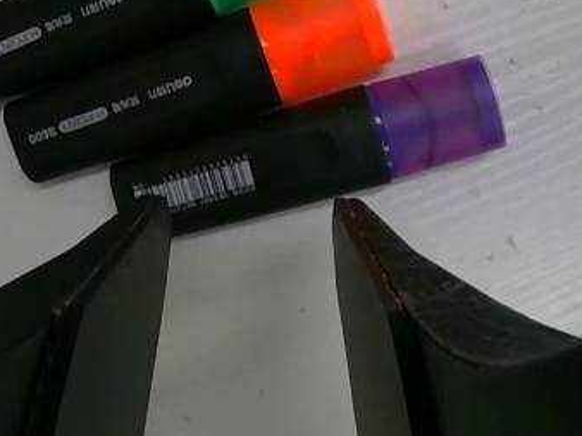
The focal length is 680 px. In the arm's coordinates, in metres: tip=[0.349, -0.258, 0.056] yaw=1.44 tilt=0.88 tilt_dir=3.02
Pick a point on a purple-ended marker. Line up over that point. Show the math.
Purple-ended marker: pixel (305, 149)
Going straight down, the gripper lands at: (255, 198)
Offset right in the picture ~ 0.013 m
Offset up in the picture ~ 0.013 m
Picture right, in the arm's axes = (cos(yaw), sin(yaw)) = (cos(1.44), sin(1.44)) = (0.130, 0.991)
Picture up, in the arm's axes = (-sin(yaw), cos(yaw)) = (-0.991, 0.130)
Move = offset right * picture right + offset up * picture up = 0.013 * (0.130, 0.991) + 0.013 * (-0.991, 0.130) = (-0.011, 0.015) m
Goal = tip + move = (0.349, -0.258) + (-0.011, 0.015) = (0.338, -0.243) m
Length of the move = sqrt((-0.011)**2 + 0.015**2) = 0.019 m
Lined up before the move (within 0.02 m)? 0.019 < 0.02, so yes
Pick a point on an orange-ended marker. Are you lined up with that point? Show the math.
Orange-ended marker: pixel (193, 80)
Going straight down, the gripper lands at: (255, 198)
Offset right in the picture ~ -0.015 m
Offset up in the picture ~ 0.031 m
Picture right, in the arm's axes = (cos(yaw), sin(yaw)) = (cos(1.44), sin(1.44)) = (0.130, 0.991)
Picture up, in the arm's axes = (-sin(yaw), cos(yaw)) = (-0.991, 0.130)
Move = offset right * picture right + offset up * picture up = -0.015 * (0.130, 0.991) + 0.031 * (-0.991, 0.130) = (-0.033, -0.011) m
Goal = tip + move = (0.349, -0.258) + (-0.033, -0.011) = (0.316, -0.269) m
Length of the move = sqrt((-0.033)**2 + (-0.011)**2) = 0.035 m
Lined up (within 0.02 m)? 0.035 >= 0.02, so no
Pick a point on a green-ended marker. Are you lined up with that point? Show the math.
Green-ended marker: pixel (133, 12)
Going straight down, the gripper lands at: (255, 198)
Offset right in the picture ~ -0.031 m
Offset up in the picture ~ 0.049 m
Picture right, in the arm's axes = (cos(yaw), sin(yaw)) = (cos(1.44), sin(1.44)) = (0.130, 0.991)
Picture up, in the arm's axes = (-sin(yaw), cos(yaw)) = (-0.991, 0.130)
Move = offset right * picture right + offset up * picture up = -0.031 * (0.130, 0.991) + 0.049 * (-0.991, 0.130) = (-0.053, -0.024) m
Goal = tip + move = (0.349, -0.258) + (-0.053, -0.024) = (0.296, -0.282) m
Length of the move = sqrt((-0.053)**2 + (-0.024)**2) = 0.058 m
Lined up (within 0.02 m)? 0.058 >= 0.02, so no
